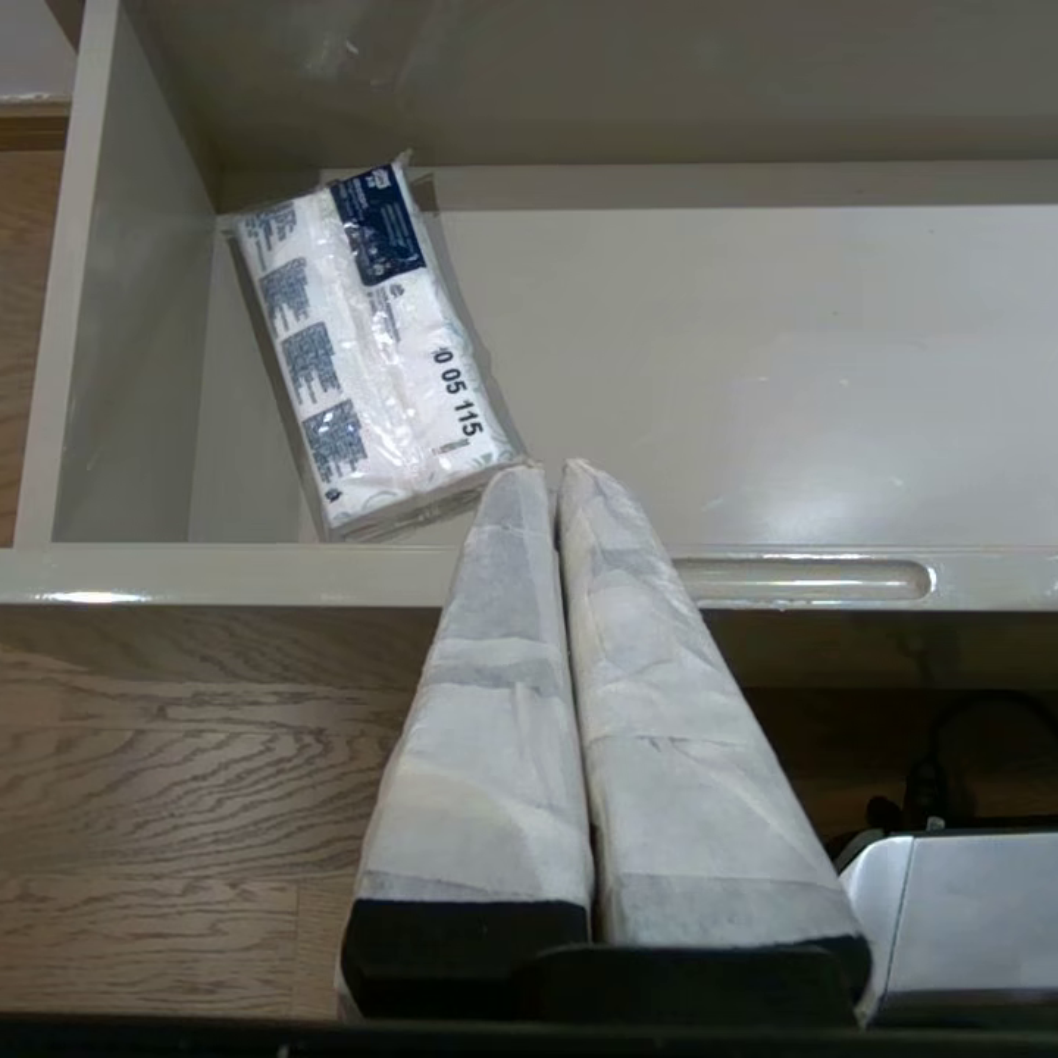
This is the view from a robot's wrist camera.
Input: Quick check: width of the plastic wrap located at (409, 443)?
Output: 99 millimetres
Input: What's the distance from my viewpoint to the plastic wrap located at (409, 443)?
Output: 487 millimetres
